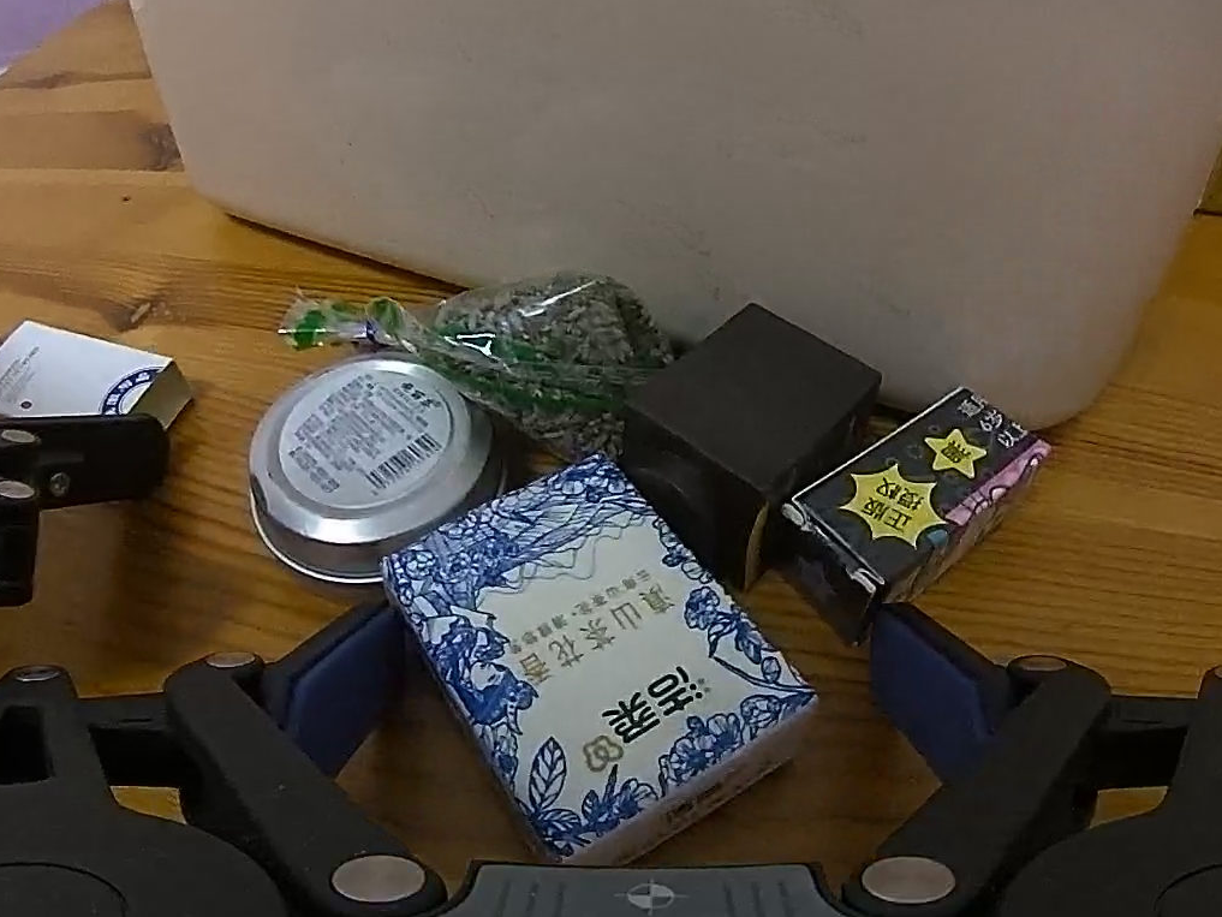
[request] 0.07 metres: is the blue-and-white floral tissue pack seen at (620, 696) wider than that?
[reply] Nope
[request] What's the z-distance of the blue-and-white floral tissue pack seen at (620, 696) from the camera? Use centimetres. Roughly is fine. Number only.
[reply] 13
